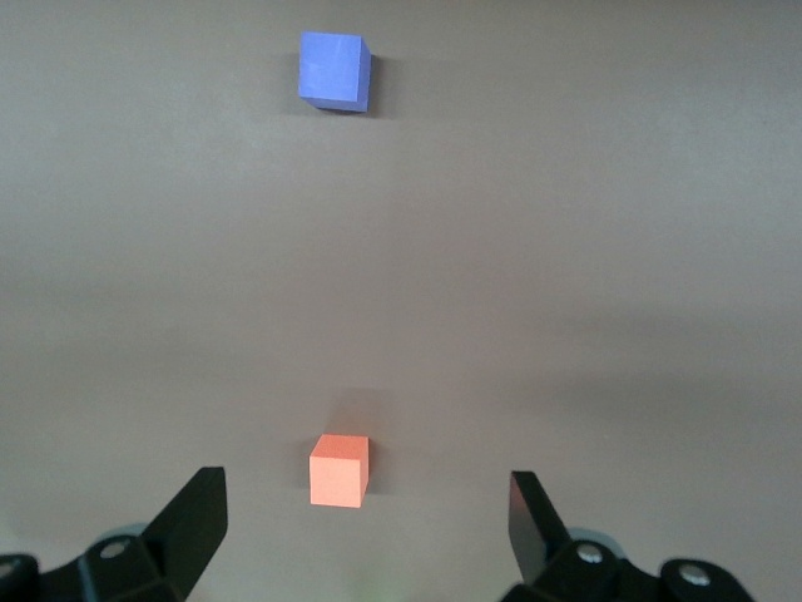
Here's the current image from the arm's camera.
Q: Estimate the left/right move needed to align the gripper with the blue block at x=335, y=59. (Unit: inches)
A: Left 2.1 inches
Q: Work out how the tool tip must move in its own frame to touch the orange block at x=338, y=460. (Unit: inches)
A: Left 2.4 inches, down 6.7 inches, forward 15.2 inches
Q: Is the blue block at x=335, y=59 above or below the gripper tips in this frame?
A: Above
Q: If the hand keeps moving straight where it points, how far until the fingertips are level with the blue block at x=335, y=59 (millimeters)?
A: ~341 millimeters
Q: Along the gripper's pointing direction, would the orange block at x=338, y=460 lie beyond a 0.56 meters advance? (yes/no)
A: No
